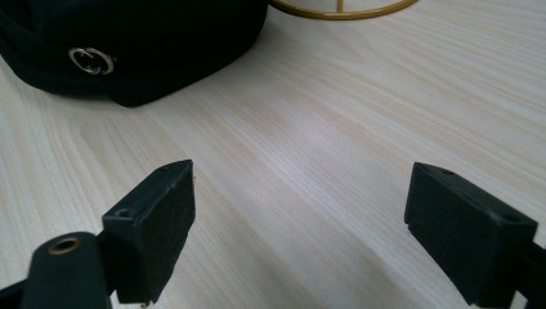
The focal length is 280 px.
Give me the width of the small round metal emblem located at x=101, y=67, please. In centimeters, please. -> 1.6
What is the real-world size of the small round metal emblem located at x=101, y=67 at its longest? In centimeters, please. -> 2.4
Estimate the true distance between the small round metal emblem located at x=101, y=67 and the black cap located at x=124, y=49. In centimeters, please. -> 2.0
